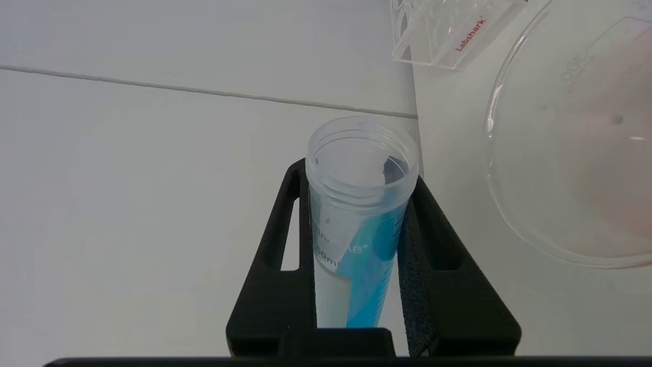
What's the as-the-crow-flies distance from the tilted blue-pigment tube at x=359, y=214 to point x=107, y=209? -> About 31.5 cm
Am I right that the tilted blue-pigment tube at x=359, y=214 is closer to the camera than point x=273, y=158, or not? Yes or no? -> Yes
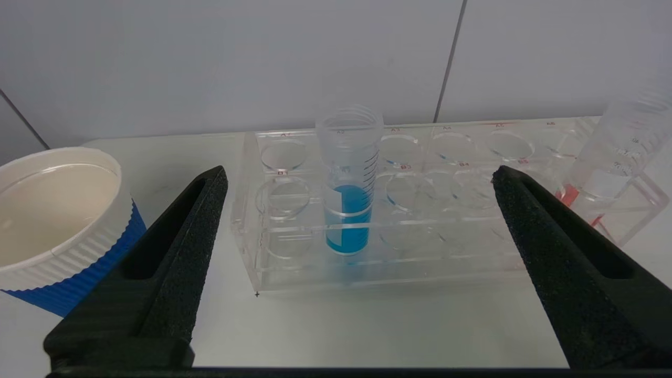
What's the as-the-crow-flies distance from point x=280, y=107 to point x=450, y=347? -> About 25.1 cm
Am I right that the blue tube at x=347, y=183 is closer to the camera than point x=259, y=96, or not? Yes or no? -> Yes
